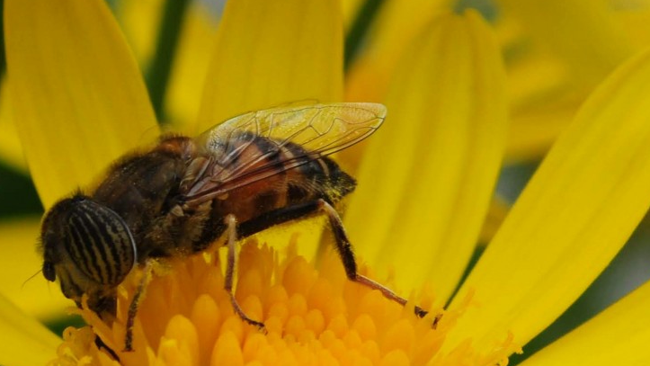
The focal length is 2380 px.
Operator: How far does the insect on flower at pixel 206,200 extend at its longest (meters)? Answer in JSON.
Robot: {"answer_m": 0.014}
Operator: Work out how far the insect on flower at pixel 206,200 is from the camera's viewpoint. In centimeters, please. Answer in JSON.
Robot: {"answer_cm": 8.7}
